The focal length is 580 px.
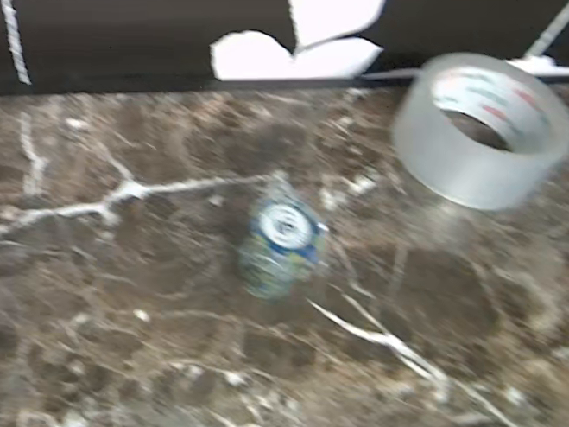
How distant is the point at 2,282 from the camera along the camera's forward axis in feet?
1.067

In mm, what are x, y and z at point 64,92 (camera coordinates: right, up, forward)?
(-167, 86, 417)

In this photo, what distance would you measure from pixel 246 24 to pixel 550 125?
0.216m

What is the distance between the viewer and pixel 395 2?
19.14 inches

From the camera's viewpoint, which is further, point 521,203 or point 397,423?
point 521,203

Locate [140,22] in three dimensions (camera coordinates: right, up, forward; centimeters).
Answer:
(-10.9, 13.7, 42.8)

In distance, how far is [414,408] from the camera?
36.8cm

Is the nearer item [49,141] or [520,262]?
[49,141]

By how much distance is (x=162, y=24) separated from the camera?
435 mm

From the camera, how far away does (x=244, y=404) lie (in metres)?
0.337

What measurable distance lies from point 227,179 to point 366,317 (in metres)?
0.119

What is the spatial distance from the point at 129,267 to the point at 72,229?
45 millimetres

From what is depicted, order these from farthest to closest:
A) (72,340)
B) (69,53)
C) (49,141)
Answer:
(69,53)
(49,141)
(72,340)

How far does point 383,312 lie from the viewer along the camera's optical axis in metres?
0.395

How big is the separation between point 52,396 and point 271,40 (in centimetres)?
30.8

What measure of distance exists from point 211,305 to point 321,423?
3.21 inches

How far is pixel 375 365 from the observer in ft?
1.228

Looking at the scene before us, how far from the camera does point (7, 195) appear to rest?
356 mm

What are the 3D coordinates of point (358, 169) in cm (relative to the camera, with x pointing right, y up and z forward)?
(4.7, 3.1, 45.2)

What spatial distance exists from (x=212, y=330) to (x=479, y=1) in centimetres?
33.0

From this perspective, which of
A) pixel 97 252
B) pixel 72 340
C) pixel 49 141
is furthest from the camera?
pixel 49 141

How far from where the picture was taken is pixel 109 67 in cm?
45.3

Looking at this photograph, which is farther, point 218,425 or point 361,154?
point 361,154
